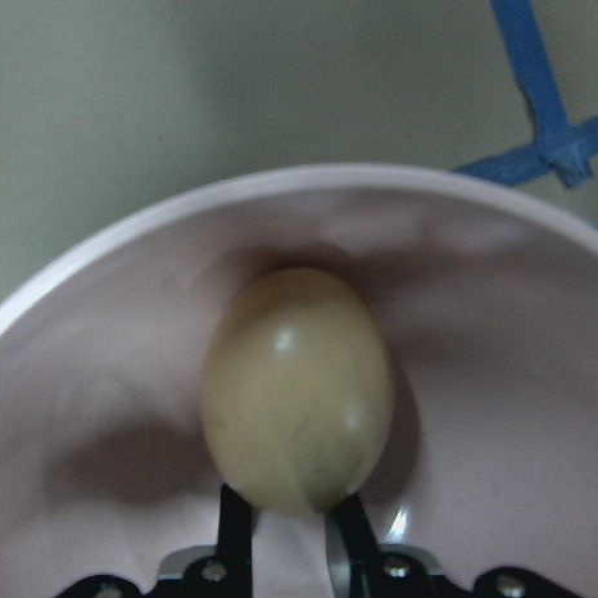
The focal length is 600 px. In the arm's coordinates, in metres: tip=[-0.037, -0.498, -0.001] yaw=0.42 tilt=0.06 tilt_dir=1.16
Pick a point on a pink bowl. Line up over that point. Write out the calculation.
Pink bowl: at (21, 386)
Spot straight below the gripper: (285, 518)
Offset right in the image ≈ -0.068 m
Offset up in the image ≈ 0.039 m
Image right, in the arm's axes = (cos(yaw), sin(yaw)) = (cos(0.42), sin(0.42)) = (0.913, 0.408)
Image up, in the arm's axes = (-sin(yaw), cos(yaw)) = (-0.408, 0.913)
Move = offset right × image right + offset up × image up = -0.068 × (0.913, 0.408) + 0.039 × (-0.408, 0.913) = (-0.078, 0.008) m
Target = tip + move = (-0.037, -0.498) + (-0.078, 0.008) = (-0.115, -0.490) m
Length of the move = √((-0.078)² + 0.008²) = 0.078 m
Lined up before the move (within 0.02 m)? 0.078 ≥ 0.02, so no
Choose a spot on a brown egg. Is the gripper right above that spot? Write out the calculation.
Brown egg: at (295, 386)
Spot straight below the gripper: (285, 518)
Offset right in the image ≈ 0.001 m
Offset up in the image ≈ 0.041 m
Image right, in the arm's axes = (cos(yaw), sin(yaw)) = (cos(0.42), sin(0.42)) = (0.913, 0.408)
Image up, in the arm's axes = (-sin(yaw), cos(yaw)) = (-0.408, 0.913)
Move = offset right × image right + offset up × image up = 0.001 × (0.913, 0.408) + 0.041 × (-0.408, 0.913) = (-0.016, 0.038) m
Target = tip + move = (-0.037, -0.498) + (-0.016, 0.038) = (-0.053, -0.460) m
Length of the move = √((-0.016)² + 0.038²) = 0.041 m
Lined up (within 0.02 m)? 0.041 ≥ 0.02, so no
